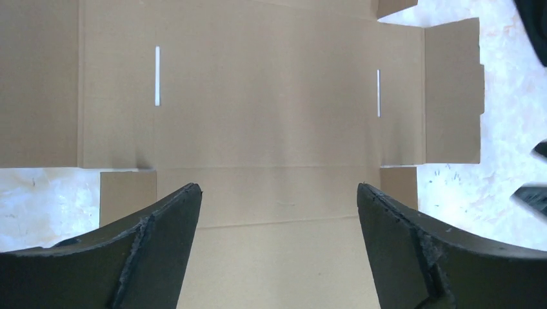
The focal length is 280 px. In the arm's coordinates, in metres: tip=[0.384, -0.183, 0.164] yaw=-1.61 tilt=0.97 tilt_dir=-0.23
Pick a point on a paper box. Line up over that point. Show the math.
Paper box: pixel (264, 96)
Where the gripper would land: (238, 183)
Error right in the picture ~ 0.025 m
Error up in the picture ~ 0.093 m
Picture right, in the arm's axes = (cos(yaw), sin(yaw)) = (cos(-1.61), sin(-1.61)) = (-0.039, -0.999)
Picture up, in the arm's axes = (-sin(yaw), cos(yaw)) = (0.999, -0.039)
Move = error right * picture right + error up * picture up = 0.025 * (-0.039, -0.999) + 0.093 * (0.999, -0.039) = (0.092, -0.029) m
New position = tip + move = (0.384, -0.183) + (0.092, -0.029) = (0.476, -0.212) m
Length of the move = sqrt(0.092**2 + (-0.029)**2) = 0.096 m
Lined up to begin with (within 0.02 m)? 0.096 >= 0.02, so no
